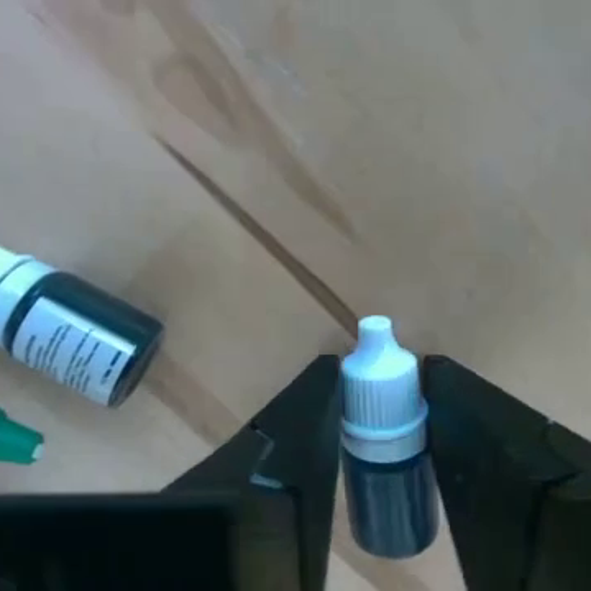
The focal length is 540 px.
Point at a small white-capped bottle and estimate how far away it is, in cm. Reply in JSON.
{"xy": [66, 327], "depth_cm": 9.7}
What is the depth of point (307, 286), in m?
0.107
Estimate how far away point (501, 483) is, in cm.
7.2
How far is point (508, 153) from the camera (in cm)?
9.5
